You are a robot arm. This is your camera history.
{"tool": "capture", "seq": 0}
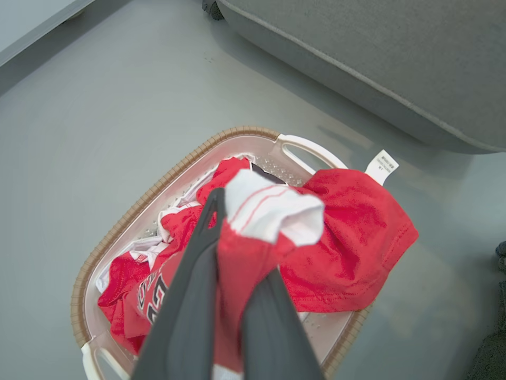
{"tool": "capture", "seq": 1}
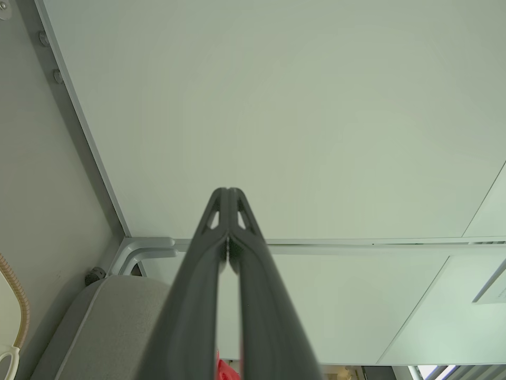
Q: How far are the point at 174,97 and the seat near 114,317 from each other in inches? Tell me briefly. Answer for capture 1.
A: About 21.9 inches.
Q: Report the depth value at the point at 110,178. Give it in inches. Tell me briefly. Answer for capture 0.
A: Around 16.3 inches.
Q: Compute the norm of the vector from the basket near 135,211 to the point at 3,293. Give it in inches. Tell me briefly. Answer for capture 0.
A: Just about 11.5 inches.
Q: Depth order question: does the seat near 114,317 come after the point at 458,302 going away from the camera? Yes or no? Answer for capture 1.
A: no
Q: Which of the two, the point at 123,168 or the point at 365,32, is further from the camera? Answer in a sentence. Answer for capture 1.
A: The point at 123,168 is further away.
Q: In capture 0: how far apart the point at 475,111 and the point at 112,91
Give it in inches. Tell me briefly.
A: Straight line: 22.8 inches.
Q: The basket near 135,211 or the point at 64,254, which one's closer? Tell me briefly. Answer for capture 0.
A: the basket near 135,211
